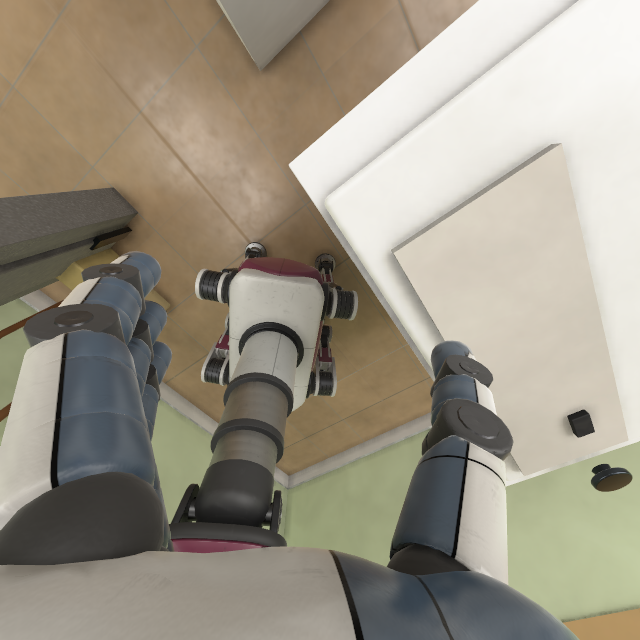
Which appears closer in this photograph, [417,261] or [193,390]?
[417,261]

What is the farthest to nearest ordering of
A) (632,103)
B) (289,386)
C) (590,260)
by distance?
(289,386)
(590,260)
(632,103)

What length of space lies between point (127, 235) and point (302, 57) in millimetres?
986

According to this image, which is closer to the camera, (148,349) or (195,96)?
(148,349)

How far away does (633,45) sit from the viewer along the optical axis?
25.9cm

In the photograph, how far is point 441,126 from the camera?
28.8 cm

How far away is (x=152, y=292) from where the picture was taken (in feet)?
4.242

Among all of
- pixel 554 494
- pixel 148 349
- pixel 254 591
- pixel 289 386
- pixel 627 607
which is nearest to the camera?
pixel 254 591

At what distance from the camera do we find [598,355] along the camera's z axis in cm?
42.3

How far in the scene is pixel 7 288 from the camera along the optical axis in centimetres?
81.3

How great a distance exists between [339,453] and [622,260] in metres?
1.932

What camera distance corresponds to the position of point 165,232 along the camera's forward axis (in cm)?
118.7

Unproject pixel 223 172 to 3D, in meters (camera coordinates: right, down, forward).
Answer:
(-0.386, -0.590, 1.076)

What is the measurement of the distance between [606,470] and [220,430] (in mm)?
768

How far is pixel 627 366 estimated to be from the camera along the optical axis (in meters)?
0.454

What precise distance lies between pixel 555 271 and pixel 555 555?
1323 mm

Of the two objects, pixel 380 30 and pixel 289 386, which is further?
pixel 380 30

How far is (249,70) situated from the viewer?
92.6 cm

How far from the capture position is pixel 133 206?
1133mm

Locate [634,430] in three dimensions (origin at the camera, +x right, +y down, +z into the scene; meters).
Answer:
(0.626, 0.220, 0.535)

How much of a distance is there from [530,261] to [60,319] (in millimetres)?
444

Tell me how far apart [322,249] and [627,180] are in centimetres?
99.3

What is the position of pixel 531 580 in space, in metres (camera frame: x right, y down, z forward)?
(0.805, 0.991, 1.024)
